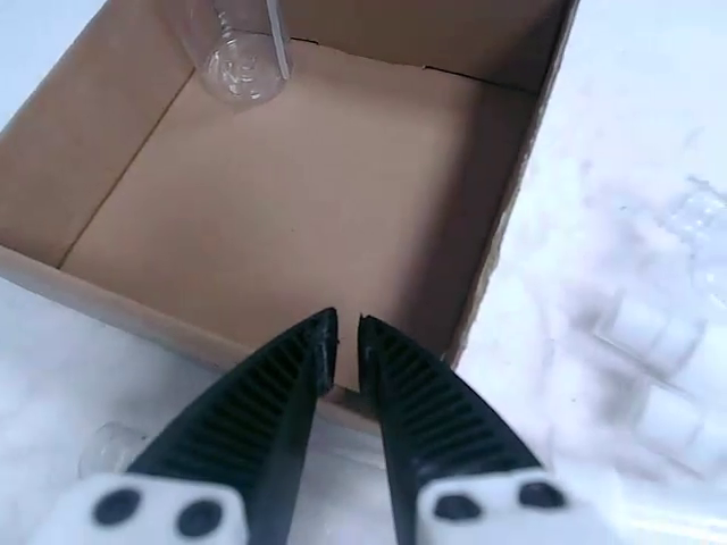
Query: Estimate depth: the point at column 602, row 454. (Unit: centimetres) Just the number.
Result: 16.0
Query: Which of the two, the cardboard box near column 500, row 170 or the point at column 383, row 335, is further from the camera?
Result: cardboard box near column 500, row 170
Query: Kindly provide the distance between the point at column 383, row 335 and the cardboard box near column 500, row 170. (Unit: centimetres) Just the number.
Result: 11.0
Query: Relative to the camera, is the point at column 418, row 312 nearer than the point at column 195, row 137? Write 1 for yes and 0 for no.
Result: 1
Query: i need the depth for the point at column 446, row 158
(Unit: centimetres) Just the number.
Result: 21.6
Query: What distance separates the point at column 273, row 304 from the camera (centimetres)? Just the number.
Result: 19.4
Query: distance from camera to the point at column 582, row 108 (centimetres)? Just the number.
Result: 22.4
